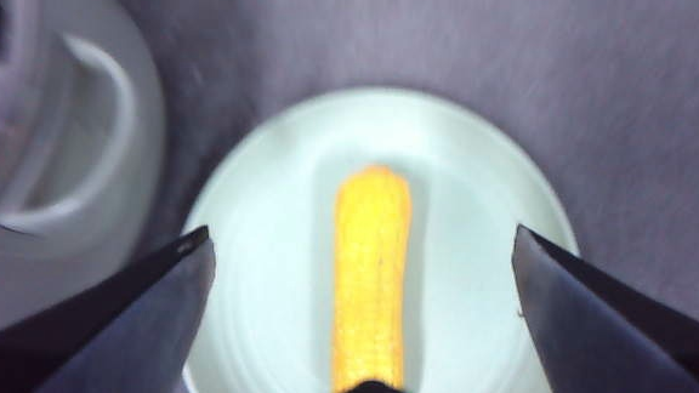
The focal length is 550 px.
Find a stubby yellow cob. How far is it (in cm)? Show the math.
Location: (374, 197)
Endpoints: (369, 378), (374, 166)
Size in the image = sqrt((374 - 369)^2 + (378 - 166)^2) = 212 px
True size: about 9.8 cm
Depth = focal length * true size / size in the image = 550 * 9.8 / 212 = 25.4 cm
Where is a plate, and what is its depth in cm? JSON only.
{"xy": [259, 363], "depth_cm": 27.9}
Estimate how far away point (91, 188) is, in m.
0.191
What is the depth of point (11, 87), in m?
0.189
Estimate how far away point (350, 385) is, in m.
0.244
